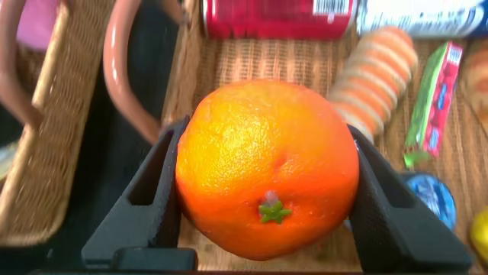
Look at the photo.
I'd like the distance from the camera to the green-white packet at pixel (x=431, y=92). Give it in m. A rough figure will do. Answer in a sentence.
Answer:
Measured from the camera, the green-white packet at pixel (x=431, y=92) is 0.24 m away.
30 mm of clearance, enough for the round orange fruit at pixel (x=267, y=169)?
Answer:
No.
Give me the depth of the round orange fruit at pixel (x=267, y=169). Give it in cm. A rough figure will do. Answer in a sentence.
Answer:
The round orange fruit at pixel (x=267, y=169) appears at a camera distance of 8 cm.
